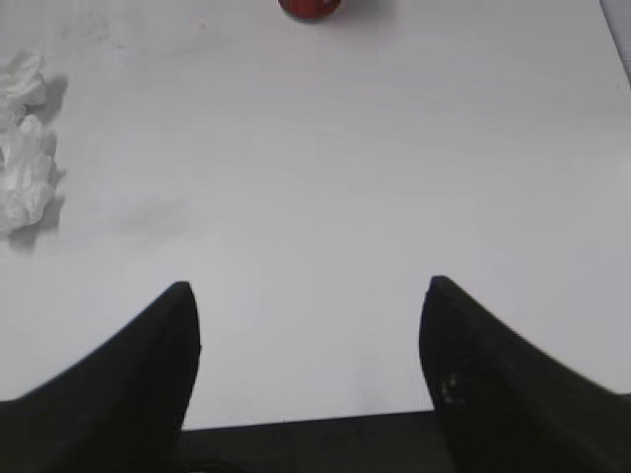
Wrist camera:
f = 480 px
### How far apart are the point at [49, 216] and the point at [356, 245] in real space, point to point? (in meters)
0.213 m.

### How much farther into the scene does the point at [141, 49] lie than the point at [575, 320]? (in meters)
0.079 m.

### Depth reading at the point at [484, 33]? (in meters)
0.418 m.

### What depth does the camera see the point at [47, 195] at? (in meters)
0.327 m.

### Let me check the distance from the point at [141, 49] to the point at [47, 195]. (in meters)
0.147 m.

